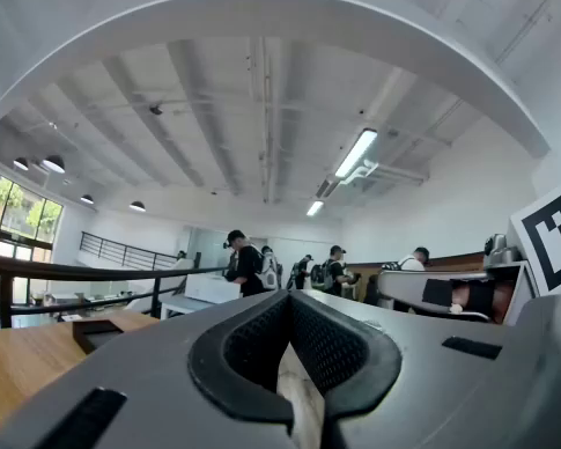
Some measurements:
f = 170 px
How far does the surface at [164, 178] lie from the point of view of this shot, in meters?
5.50 meters.

Quick one: depth of the surface at [285, 87], in meters?
1.91 meters.

distance camera the surface at [147, 254]
(Unit: meters)
5.35 meters.

Report the point-to-point distance between the surface at [164, 178] and the surface at [285, 87]. (Unit: meters)
5.56 meters.

Pick the nearer of the surface at [133, 265] and the surface at [362, 182].
The surface at [362, 182].

Tell me the distance between the camera and the surface at [322, 176]. (Unit: meters)
4.09 meters.

Depth estimate for the surface at [340, 132], please. (Unit: meters)
2.60 meters.

